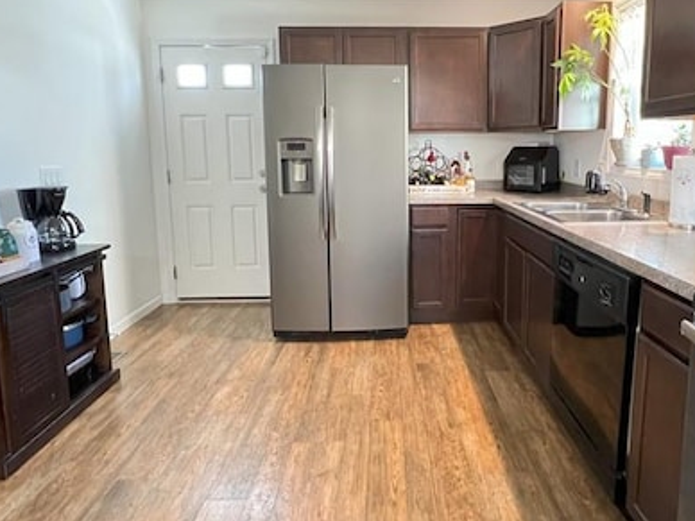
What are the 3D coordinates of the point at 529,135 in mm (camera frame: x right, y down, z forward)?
(1548, -1071, 3827)

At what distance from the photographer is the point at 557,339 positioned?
212 centimetres

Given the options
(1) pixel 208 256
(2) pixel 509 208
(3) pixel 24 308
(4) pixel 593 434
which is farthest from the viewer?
(1) pixel 208 256

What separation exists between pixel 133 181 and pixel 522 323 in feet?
9.85

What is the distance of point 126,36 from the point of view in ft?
12.1

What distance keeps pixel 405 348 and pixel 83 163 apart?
238 cm

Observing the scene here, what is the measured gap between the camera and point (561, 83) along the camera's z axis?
2.64 metres

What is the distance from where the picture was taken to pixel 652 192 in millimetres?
2362

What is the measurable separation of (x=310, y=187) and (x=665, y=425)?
7.77ft

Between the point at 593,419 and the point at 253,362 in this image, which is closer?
the point at 593,419

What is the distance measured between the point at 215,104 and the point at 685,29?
11.0 ft

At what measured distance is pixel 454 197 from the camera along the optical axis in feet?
11.0

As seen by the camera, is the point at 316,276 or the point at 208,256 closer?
the point at 316,276

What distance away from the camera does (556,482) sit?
6.19 feet

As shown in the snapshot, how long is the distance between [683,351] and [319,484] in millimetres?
1407

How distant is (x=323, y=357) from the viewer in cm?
316

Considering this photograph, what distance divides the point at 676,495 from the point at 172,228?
3.85 m

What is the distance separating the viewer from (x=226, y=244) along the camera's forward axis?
421 centimetres

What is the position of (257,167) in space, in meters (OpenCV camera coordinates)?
(-0.72, -0.79, 4.03)

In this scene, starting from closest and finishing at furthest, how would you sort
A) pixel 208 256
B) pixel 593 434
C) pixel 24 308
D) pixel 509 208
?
pixel 593 434, pixel 24 308, pixel 509 208, pixel 208 256

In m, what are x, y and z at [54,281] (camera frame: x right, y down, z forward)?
(-1.32, 0.08, 2.42)

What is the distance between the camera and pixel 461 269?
3417 mm

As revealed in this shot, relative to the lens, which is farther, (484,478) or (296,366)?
(296,366)
